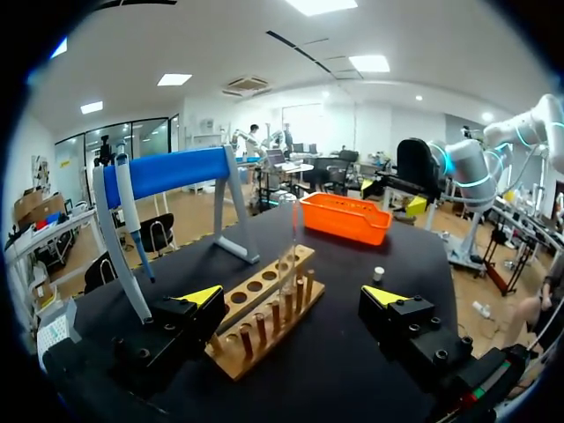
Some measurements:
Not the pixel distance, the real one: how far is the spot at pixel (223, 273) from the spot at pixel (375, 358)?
34.8 cm
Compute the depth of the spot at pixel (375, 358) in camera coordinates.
20.3 cm
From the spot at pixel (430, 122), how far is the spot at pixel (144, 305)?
572.2 cm
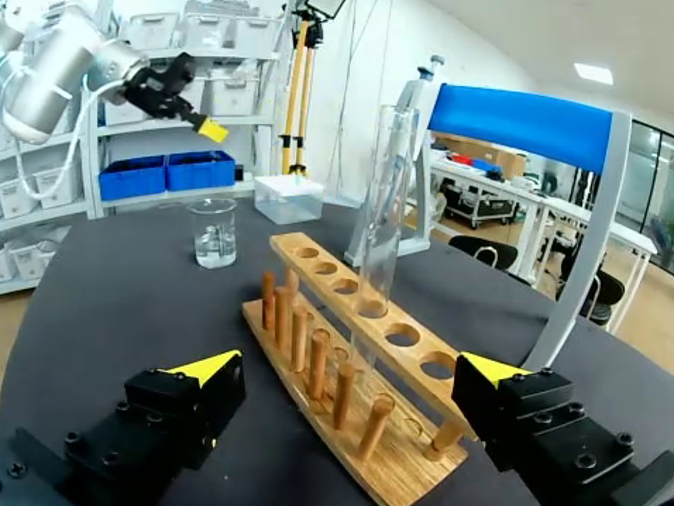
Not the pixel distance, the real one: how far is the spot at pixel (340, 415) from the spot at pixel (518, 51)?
501.7 cm
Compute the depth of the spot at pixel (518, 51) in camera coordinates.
305.3 cm
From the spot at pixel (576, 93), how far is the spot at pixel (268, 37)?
550.3 cm
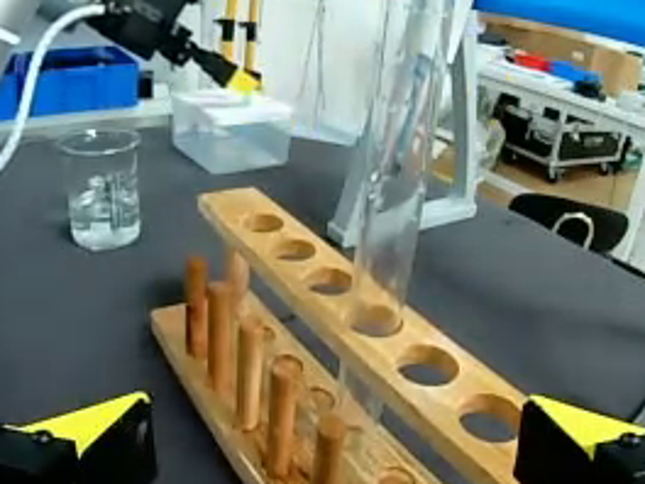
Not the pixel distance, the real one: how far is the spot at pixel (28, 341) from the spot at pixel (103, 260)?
10.5 cm
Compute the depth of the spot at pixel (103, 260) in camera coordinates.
36.9 cm
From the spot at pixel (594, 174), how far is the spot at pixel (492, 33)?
130.5 cm
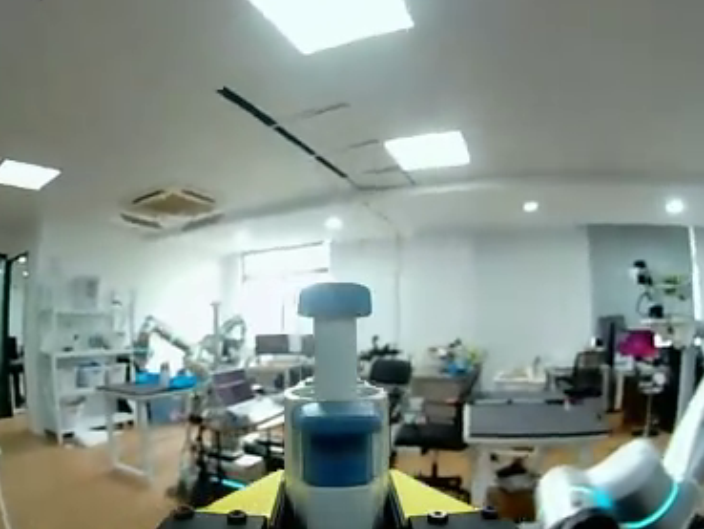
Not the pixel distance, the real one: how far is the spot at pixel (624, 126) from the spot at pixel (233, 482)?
385.4 cm
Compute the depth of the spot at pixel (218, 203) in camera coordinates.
427.5 cm
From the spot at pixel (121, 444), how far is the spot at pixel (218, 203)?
280.0 cm
